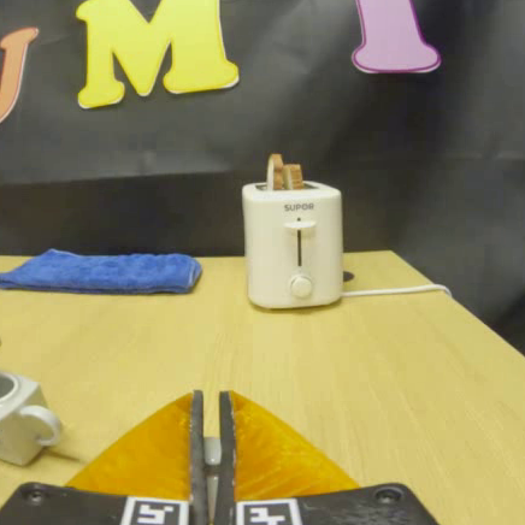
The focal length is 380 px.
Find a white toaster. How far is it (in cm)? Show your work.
Location: (292, 219)
Endpoints: (244, 246), (343, 242)
Size in pixels = √((343 − 244)² + (246 − 242)²) = 99 px
True size ≈ 12.5 cm
Depth = focal length × true size ÷ size in pixels = 380 × 12.5 ÷ 99 = 48.0 cm
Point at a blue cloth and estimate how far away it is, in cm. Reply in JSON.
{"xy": [121, 273], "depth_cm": 60.7}
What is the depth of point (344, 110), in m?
0.613
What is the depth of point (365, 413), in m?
0.252
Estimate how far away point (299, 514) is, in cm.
6.1
